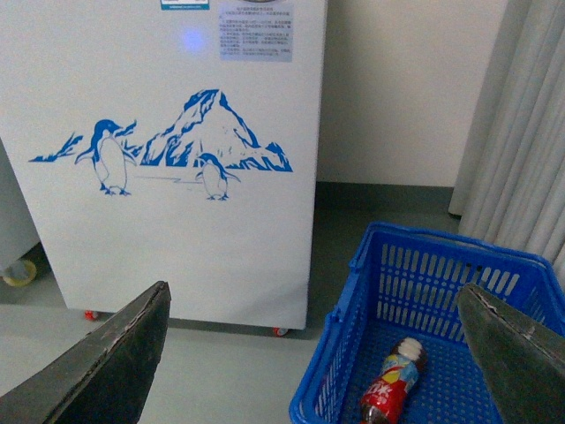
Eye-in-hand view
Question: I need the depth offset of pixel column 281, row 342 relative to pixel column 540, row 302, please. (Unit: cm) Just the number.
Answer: 23.0

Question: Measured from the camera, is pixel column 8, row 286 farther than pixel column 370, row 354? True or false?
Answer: true

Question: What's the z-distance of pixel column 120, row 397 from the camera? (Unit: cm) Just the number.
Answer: 7.5

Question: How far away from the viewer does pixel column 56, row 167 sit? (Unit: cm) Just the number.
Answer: 58.8

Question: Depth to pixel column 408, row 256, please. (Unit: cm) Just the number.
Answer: 68.5

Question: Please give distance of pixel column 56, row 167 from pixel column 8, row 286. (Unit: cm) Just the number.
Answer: 56.8

